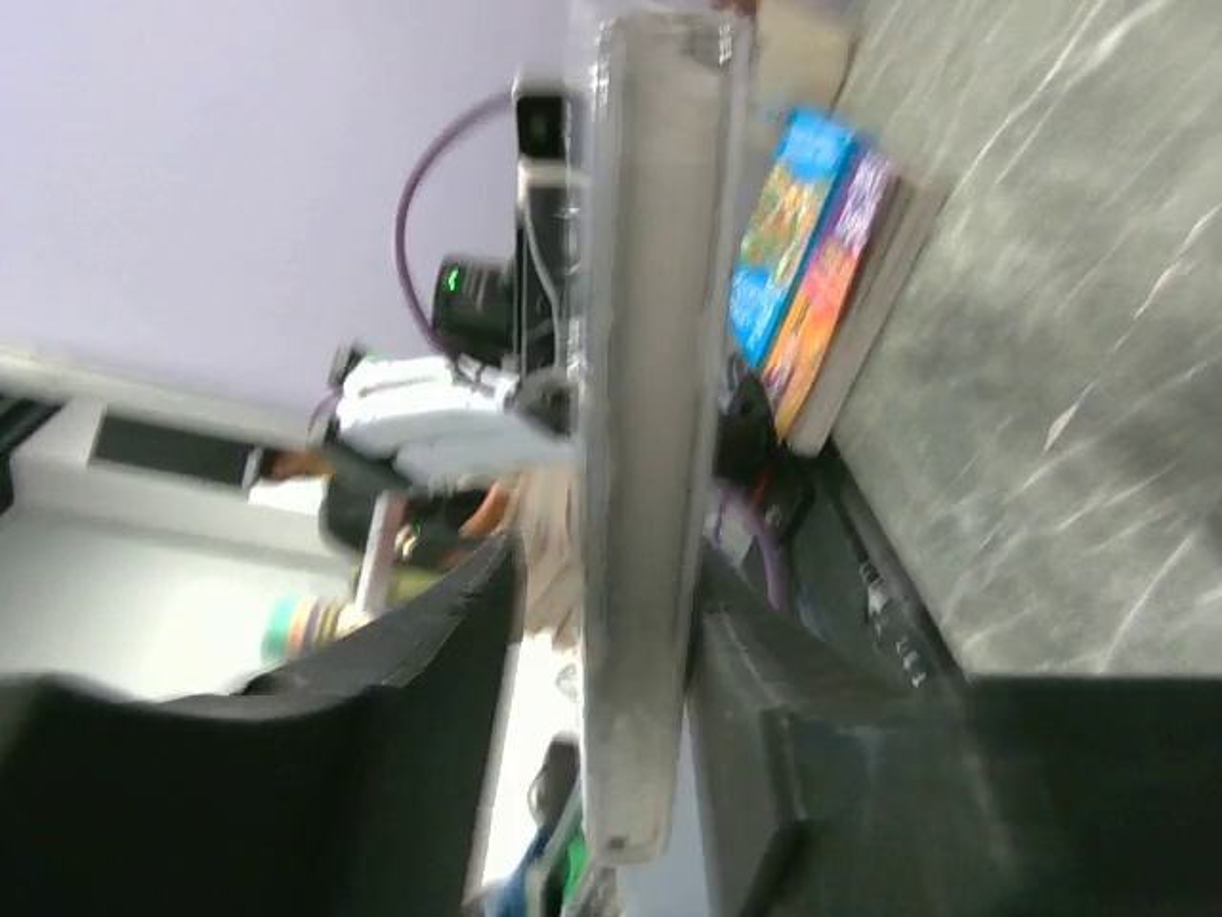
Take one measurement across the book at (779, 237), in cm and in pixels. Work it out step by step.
Actual size ≈ 20.0 cm
Opposite edges: (737, 340), (829, 118)
Apparent size = √((829 − 737)² + (340 − 118)²) = 240 px
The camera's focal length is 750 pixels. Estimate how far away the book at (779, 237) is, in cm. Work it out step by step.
Depth = focal length × actual size / apparent size = 750 × 20.0 / 240 = 62.5 cm
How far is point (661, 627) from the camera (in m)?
0.12
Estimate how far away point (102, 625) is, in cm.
312.6
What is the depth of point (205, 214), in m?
0.79
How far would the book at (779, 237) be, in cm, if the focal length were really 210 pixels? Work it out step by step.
Depth = focal length × actual size / apparent size = 210 × 20.0 / 240 = 17.5 cm
